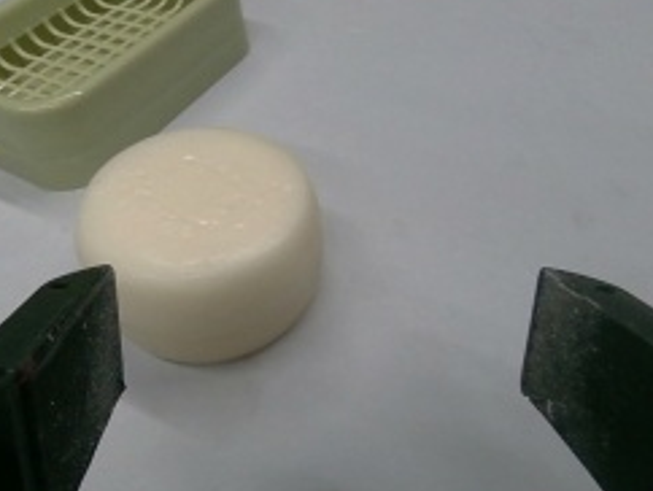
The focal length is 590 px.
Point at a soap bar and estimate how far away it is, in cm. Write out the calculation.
Position in the image: (201, 227)
Endpoints: (79, 246), (319, 246)
Size in pixels = 319 - 79 = 240 px
Physical size ~ 6.1 cm
Distance from the camera = focal length * physical size / size in pixels = 590 * 6.1 / 240 = 15.0 cm
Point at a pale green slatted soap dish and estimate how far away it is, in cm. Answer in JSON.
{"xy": [98, 84], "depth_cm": 19.7}
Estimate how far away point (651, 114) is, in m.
0.213
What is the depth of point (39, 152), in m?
0.201
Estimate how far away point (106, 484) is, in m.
0.142
